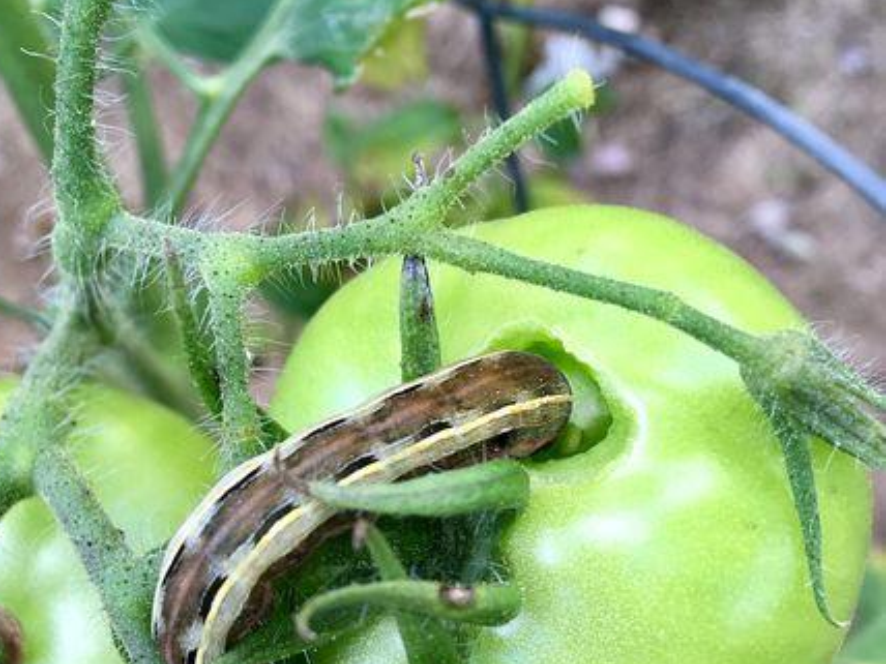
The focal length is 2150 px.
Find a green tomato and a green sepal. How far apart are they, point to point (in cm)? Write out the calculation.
Green tomato: at (595, 553), depth ≈ 18.5 cm
Green sepal: at (433, 493), depth ≈ 16.7 cm
Gap in the image plane ≈ 1.5 cm
Depth gap = 18.5 - 16.7 = 1.8 cm
Straight-line distance = sqrt(gap in the image plane^2 + depth gap^2) = sqrt(1.5^2 + 1.8^2) = 2.3 cm
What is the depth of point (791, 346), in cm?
17.5
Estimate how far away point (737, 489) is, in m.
0.187
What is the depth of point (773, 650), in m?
0.190
